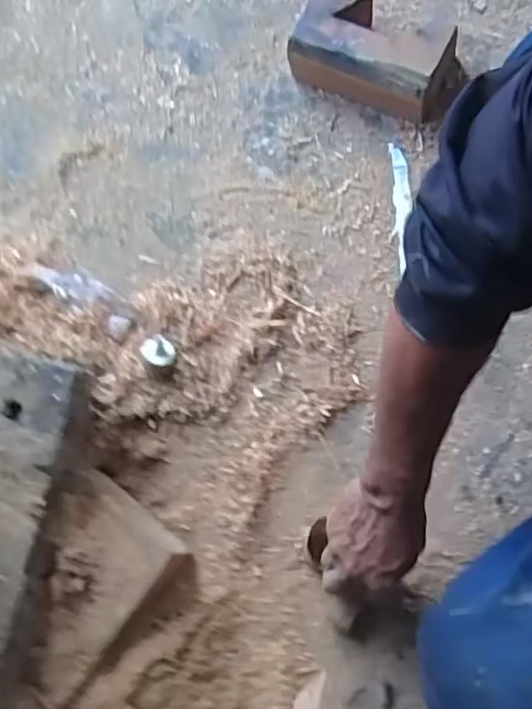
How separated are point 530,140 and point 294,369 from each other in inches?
17.09

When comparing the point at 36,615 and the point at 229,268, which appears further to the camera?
the point at 229,268

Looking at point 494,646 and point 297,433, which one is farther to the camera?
point 297,433

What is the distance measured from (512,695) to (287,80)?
2.262ft

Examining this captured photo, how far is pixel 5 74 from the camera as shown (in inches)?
33.97

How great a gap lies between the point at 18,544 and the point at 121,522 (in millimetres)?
89

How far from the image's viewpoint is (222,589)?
0.68 meters

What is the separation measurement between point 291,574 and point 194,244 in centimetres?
38.0

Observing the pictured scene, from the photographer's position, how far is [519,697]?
372 millimetres

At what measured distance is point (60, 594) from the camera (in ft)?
2.03

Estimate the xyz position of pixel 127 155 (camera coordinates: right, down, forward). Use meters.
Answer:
(-0.167, -0.248, 0.809)

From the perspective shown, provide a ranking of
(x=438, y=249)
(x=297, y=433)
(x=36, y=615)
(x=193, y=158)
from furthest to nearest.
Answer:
1. (x=193, y=158)
2. (x=297, y=433)
3. (x=36, y=615)
4. (x=438, y=249)

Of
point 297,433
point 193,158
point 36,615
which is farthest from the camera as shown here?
point 193,158

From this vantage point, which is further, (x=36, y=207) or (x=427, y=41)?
(x=36, y=207)

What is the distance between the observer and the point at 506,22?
771mm

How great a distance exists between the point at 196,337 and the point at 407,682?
0.41 m

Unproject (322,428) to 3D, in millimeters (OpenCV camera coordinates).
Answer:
(64, 75, 700)

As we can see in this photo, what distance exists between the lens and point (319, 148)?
2.514 ft

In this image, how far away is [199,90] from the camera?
0.82 m

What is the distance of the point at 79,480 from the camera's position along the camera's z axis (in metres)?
0.67

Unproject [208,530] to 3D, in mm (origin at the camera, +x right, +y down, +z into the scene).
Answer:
(-54, 176, 692)

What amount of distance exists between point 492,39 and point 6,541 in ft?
2.53

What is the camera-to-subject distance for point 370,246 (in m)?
0.73
